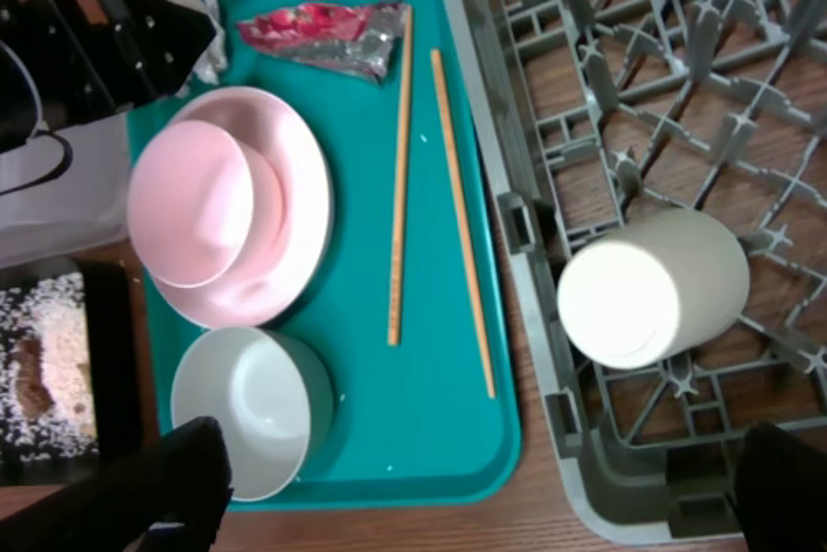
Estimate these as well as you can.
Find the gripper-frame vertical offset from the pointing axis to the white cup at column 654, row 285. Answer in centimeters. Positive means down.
3.1
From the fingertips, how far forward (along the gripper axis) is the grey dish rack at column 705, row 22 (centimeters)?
18.8
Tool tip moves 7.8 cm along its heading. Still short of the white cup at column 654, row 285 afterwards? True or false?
true
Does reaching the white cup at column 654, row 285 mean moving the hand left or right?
right
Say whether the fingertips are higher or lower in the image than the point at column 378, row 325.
lower
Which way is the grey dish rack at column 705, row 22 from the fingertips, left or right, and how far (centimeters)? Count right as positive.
10.0
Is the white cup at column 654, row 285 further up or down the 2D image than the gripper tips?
up
